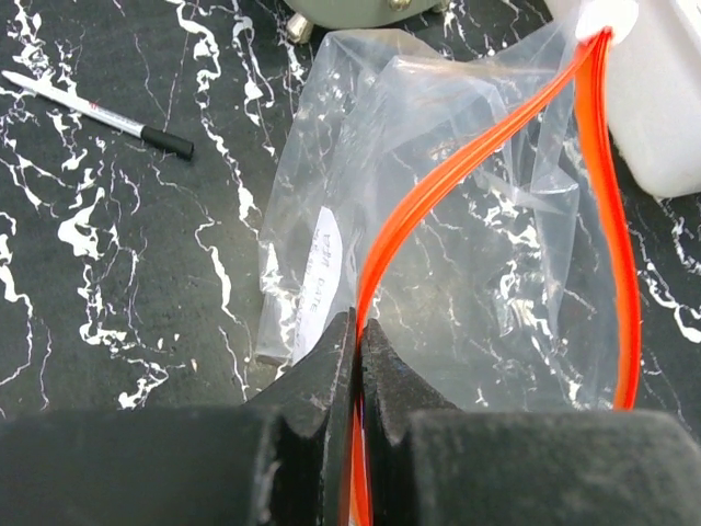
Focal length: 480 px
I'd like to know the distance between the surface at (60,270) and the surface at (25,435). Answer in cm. 36.5 cm
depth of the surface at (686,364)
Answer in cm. 40.0 cm
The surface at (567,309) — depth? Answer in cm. 40.0 cm
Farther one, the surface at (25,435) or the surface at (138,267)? the surface at (138,267)
